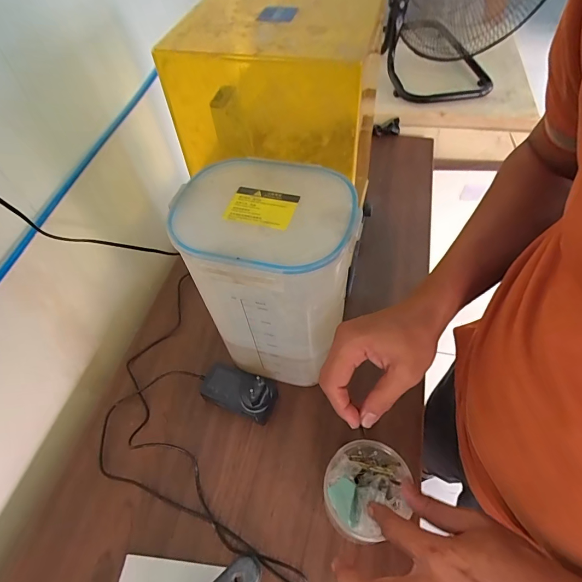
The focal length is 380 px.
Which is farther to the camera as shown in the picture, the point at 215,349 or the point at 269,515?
the point at 215,349

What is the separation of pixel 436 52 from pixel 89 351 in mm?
1050

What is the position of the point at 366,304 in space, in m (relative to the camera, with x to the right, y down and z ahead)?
(0.123, 0.023, 0.607)

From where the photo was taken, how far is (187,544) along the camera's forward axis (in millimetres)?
436

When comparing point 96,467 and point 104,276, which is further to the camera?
point 104,276

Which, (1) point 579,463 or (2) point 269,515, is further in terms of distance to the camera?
(2) point 269,515

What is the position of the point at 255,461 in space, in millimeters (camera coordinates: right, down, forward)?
(-46, 221, 487)

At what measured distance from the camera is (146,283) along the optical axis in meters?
0.691

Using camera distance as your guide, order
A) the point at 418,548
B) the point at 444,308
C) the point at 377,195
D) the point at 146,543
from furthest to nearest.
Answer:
the point at 377,195 → the point at 146,543 → the point at 444,308 → the point at 418,548

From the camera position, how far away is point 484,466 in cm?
33.7

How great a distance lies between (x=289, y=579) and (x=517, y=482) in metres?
0.270

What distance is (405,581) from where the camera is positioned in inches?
11.15

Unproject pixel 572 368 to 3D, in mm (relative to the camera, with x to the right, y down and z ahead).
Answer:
(182, 50, 242)

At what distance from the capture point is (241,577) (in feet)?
1.284

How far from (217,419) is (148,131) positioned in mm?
440

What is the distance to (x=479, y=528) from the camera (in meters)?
0.305

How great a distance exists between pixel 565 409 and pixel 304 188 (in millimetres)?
276

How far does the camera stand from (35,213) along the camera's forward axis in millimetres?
462

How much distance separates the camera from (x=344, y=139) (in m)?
0.395

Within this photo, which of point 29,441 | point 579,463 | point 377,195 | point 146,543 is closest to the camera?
point 579,463

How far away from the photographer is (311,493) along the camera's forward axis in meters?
0.459

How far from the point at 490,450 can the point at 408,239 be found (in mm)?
450

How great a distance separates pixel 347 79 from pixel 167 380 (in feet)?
1.438
